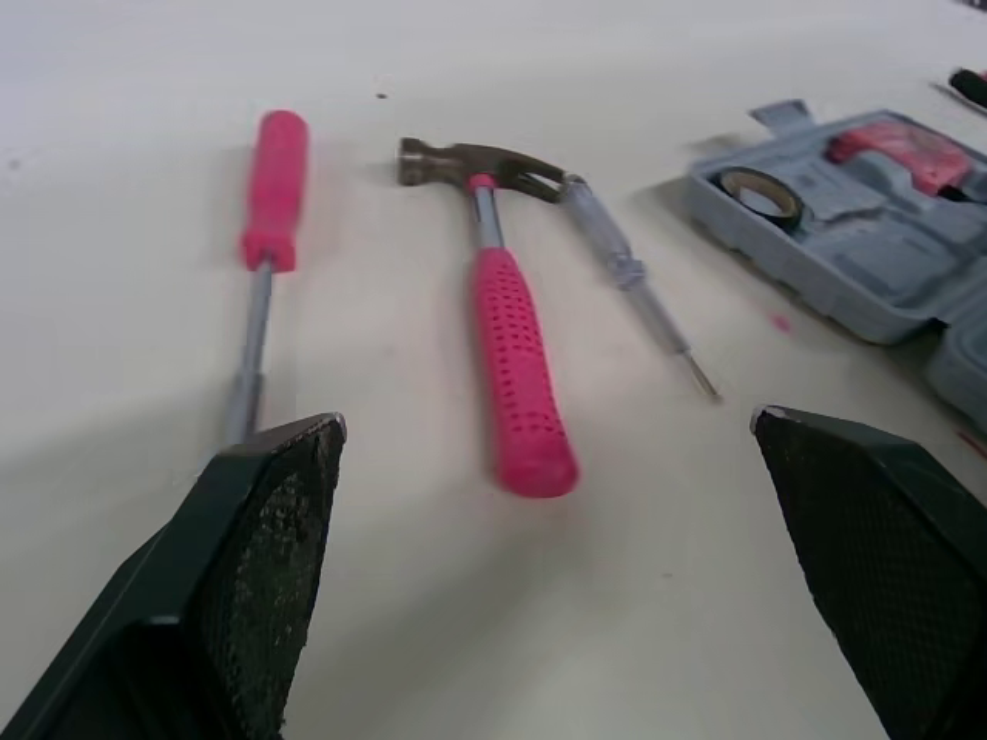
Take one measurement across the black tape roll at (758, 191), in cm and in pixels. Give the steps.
Actual size: about 4.0 cm
Endpoints: (725, 171), (800, 216)
Apparent size = sqrt((800 - 725)^2 + (216 - 171)^2) = 87 px
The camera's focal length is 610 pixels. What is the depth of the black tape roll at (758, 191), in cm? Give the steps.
Distance = focal length * actual size / apparent size = 610 * 4.0 / 87 = 28.0 cm
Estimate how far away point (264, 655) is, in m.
0.068
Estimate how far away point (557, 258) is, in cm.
23.5
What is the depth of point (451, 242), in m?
0.231
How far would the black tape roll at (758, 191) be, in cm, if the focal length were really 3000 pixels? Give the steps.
Distance = focal length * actual size / apparent size = 3000 * 4.0 / 87 = 137.9 cm
